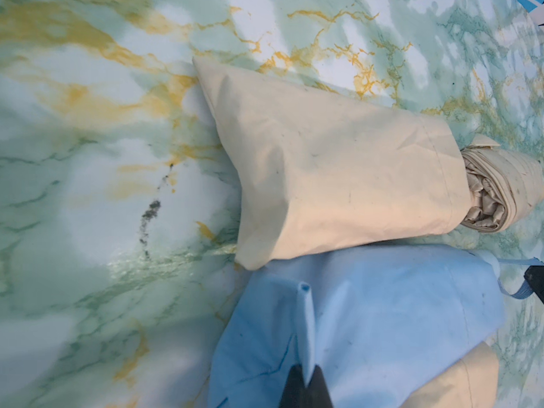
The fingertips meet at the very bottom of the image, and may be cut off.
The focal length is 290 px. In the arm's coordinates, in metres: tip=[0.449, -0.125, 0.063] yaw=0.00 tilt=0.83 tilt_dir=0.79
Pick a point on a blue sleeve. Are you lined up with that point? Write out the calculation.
Blue sleeve: at (364, 315)
Spot straight below the gripper: (236, 344)
Offset right in the picture ~ 0.031 m
Offset up in the picture ~ 0.017 m
Picture right, in the arm's axes = (cos(yaw), sin(yaw)) = (cos(0.00), sin(0.00)) = (1.000, 0.000)
Picture up, in the arm's axes = (-sin(yaw), cos(yaw)) = (0.000, 1.000)
Move = offset right * picture right + offset up * picture up = 0.031 * (1.000, 0.000) + 0.017 * (0.000, 1.000) = (0.031, 0.017) m
Goal = tip + move = (0.449, -0.125) + (0.031, 0.017) = (0.480, -0.108) m
Distance to move = sqrt(0.031**2 + 0.017**2) = 0.035 m
Lined up (within 0.02 m)? 0.035 >= 0.02, so no
